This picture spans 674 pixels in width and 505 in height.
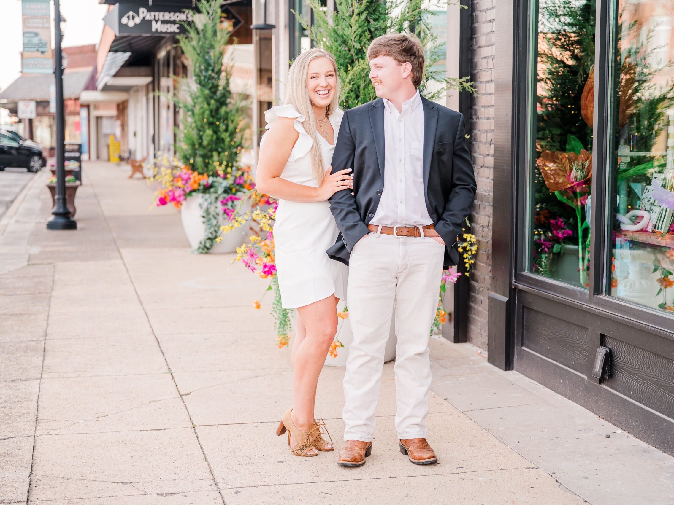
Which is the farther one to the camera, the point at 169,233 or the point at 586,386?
the point at 169,233

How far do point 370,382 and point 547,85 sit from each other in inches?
92.3

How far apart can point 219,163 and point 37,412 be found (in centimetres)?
664

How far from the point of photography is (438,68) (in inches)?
246

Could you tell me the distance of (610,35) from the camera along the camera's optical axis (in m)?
4.17

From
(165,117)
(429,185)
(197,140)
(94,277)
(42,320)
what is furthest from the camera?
(165,117)

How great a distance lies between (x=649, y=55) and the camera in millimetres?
4265

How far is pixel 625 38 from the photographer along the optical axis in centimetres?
425

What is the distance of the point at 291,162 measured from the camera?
11.9 ft

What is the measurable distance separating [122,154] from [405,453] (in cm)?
3904

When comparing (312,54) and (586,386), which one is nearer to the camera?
(312,54)

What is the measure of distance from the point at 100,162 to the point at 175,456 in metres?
41.6

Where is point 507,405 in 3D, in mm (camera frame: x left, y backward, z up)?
(-947, -4465, -852)

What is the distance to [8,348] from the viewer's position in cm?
577

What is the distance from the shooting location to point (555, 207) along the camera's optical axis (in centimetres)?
492

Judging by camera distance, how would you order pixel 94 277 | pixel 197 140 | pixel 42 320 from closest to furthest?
pixel 42 320 → pixel 94 277 → pixel 197 140

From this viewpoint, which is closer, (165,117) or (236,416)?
(236,416)

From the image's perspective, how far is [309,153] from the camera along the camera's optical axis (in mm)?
3635

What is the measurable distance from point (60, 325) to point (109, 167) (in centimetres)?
3110

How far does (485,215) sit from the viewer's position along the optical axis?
5394 mm

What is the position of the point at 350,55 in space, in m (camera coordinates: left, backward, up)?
(-0.09, -5.14, 1.26)

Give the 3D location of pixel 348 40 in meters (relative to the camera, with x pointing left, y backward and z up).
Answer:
(-0.08, -5.12, 1.35)

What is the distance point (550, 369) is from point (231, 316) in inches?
119
